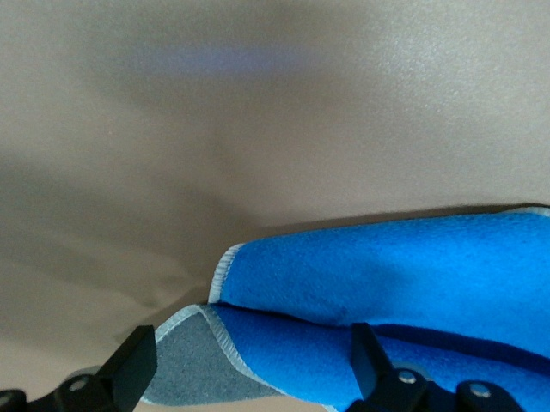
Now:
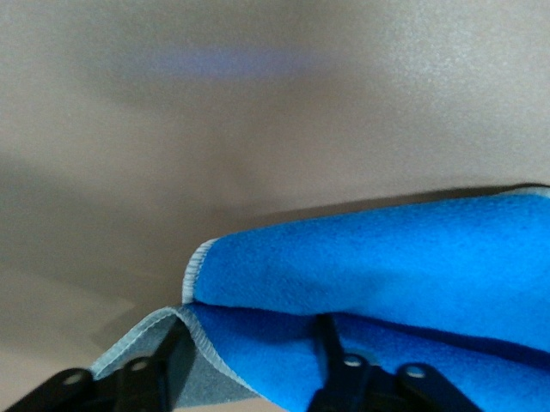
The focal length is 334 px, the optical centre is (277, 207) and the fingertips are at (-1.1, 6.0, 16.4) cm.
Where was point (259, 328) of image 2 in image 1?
[277, 329]
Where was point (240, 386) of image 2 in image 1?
[257, 385]
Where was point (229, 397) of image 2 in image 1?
[247, 395]
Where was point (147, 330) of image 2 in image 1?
[173, 328]
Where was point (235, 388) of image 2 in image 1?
[252, 387]
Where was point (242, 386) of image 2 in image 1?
[259, 384]
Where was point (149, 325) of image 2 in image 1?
[175, 323]
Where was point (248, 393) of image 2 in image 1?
[265, 391]
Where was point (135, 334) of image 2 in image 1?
[162, 331]
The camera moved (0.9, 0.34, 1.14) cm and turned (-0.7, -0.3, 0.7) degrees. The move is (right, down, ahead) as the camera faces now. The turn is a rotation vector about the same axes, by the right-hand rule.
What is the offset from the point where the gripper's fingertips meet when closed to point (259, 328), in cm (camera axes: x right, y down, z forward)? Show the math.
In image 1: (277, 329)
Lens distortion: small
With the camera's turn undone = (277, 329) rotated by (0.7, 0.3, -0.7) degrees = (280, 324)
Disparity in x = 280 - 259 = 21 px
Pixels from centre = 280 - 277 = 3 px
Depth = (focal length * move right - pixels from centre * move ahead) / disparity = (334 * 0.9 - 3 * 1.14) / 21 = (300.6 - 3.42) / 21 = 297.18 / 21 = 14.2 cm
Right of the camera = (x - centre x) * depth / focal length = (259 - 277) * 14.2 / 334 = -0.8 cm
Down from the camera = (y - centre y) * depth / focal length = (328 - 207) * 14.2 / 334 = 5.1 cm
From the fingertips = (right, down, depth) - fingertips = (-0.8, 5.1, 14.2) - (-1.1, 6.0, 16.4) = (0.3, -0.9, -2.2) cm
Between the fingers? maybe
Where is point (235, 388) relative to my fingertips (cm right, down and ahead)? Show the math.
In image 1: (252, 387)
Lens distortion: small
With the camera's turn undone = (252, 387) rotated by (0.7, 0.3, -0.7) degrees = (256, 382)
Disparity in x = 256 - 235 = 21 px
Pixels from centre = 256 - 277 = -21 px
Depth = (focal length * move right - pixels from centre * move ahead) / disparity = (334 * 0.9 - (-21) * 1.14) / 21 = (300.6 - (-23.94)) / 21 = 324.54 / 21 = 15.5 cm
Right of the camera = (x - centre x) * depth / focal length = (235 - 277) * 15.5 / 334 = -1.9 cm
Down from the camera = (y - centre y) * depth / focal length = (388 - 207) * 15.5 / 334 = 8.4 cm
From the fingertips = (right, down, depth) - fingertips = (-1.9, 8.4, 15.5) - (-1.1, 6.0, 16.4) = (-0.8, 2.4, -0.9) cm
Between the fingers? no
